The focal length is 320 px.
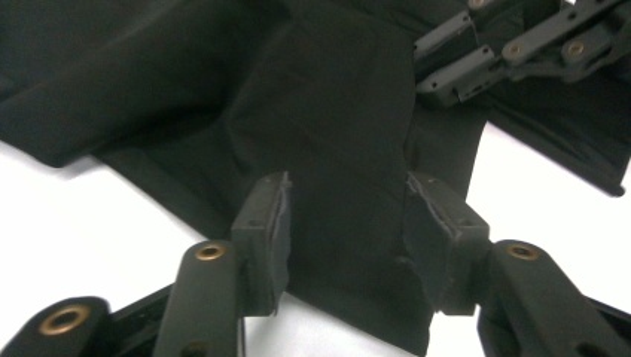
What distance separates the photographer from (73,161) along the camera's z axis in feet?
0.423

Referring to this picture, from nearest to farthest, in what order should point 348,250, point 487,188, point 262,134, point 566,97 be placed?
point 348,250, point 262,134, point 487,188, point 566,97

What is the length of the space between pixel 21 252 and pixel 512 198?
21.8 cm

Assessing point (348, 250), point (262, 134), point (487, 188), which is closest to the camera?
point (348, 250)

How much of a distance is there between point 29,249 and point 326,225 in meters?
0.108

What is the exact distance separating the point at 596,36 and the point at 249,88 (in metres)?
0.156

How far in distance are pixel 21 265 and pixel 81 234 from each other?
0.019m

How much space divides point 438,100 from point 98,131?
0.518ft

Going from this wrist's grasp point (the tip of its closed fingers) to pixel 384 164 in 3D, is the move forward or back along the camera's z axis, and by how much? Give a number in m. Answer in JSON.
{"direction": "forward", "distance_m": 0.040}

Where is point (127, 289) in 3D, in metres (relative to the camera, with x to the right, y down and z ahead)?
(-0.068, 0.040, 0.115)

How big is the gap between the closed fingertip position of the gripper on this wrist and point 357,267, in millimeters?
28

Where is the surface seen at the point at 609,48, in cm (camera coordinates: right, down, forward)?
(12.7, -5.7, 13.9)

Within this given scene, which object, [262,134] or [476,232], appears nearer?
[476,232]

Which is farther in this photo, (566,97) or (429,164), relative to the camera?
(566,97)

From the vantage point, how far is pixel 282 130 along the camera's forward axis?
0.151 meters

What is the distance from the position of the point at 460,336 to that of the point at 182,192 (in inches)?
4.83

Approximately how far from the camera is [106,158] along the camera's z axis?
0.128 metres

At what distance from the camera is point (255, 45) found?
0.552 ft

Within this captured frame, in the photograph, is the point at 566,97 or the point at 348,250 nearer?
the point at 348,250

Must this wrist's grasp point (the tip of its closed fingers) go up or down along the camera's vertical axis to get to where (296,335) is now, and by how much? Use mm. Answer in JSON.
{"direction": "down", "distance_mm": 51}

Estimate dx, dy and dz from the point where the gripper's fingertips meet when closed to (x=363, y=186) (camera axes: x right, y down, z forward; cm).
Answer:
(1.2, -0.4, 3.1)

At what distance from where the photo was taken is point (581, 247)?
0.164 meters

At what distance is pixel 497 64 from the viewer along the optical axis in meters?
0.157

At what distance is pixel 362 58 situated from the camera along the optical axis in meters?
0.184

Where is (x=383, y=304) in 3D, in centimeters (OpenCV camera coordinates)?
(2.4, 4.5, 11.6)

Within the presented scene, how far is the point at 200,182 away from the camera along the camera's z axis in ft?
0.409

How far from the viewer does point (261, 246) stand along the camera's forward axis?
0.229 ft
